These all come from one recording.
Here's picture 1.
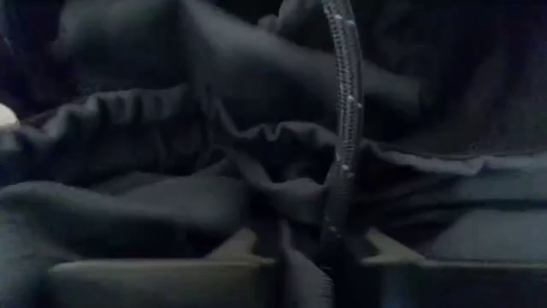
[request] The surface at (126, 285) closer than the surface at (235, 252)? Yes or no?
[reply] Yes.
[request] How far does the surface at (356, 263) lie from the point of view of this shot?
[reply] It's about 6.0 cm away.
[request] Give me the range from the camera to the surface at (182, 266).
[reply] 3.5 cm, roughly.
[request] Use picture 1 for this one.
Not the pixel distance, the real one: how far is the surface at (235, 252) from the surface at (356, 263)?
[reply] approx 2.7 cm
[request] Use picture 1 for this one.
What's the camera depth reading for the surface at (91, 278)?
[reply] Approximately 3.4 cm.
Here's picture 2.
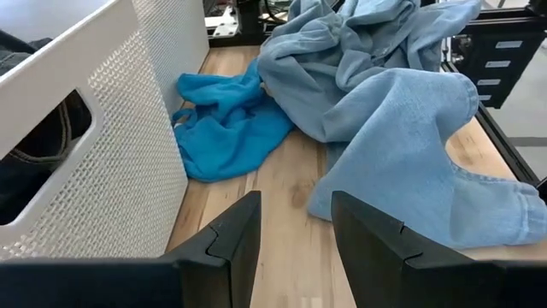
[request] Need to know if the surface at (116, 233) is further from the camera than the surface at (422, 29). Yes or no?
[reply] No.
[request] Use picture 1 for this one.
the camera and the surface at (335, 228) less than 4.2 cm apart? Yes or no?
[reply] No.
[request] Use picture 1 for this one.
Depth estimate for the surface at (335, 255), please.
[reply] Roughly 7.4 cm from the viewpoint.
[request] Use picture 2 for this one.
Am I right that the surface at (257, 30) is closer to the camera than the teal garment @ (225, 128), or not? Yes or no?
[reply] No.
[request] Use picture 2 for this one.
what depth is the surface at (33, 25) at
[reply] It's 24.1 cm away.
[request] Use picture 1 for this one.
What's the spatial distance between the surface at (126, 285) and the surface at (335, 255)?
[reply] approx 5.4 cm
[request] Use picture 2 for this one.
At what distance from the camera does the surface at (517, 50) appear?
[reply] It's about 57.9 cm away.
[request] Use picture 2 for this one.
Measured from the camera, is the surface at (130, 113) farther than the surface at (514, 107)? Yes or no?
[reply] No.
